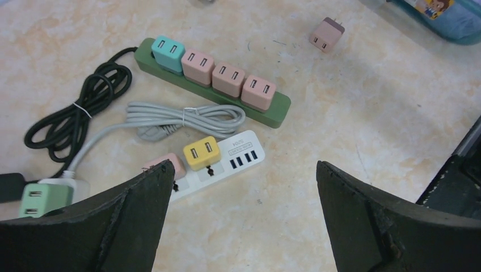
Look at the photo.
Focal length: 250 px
To slide the white power strip toward the teal plug seen at (167, 52), which way should I push it, left or right, from the camera's view? -> left
Would moving the gripper leftward in the image take it from the loose pink plug seen at (327, 34) toward the white power strip? -> yes
Tap the teal plug seen at (167, 52) on its right side, camera view. Does the teal plug seen at (167, 52) end up farther or closer, relative to the loose pink plug seen at (327, 34)? -> farther
